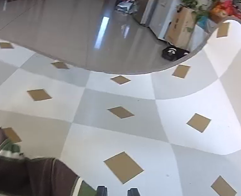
The table cover at (146, 113) vs the spot at (68, 30), which is nearer the lens? Answer: the table cover at (146, 113)
I'd like the distance from the camera to the spot at (130, 179). (Unit: inches) Answer: 12.0 in
How much farther into the scene does the spot at (4, 34) lie than the spot at (195, 122)? (Unit: inches) Answer: 35.6 in
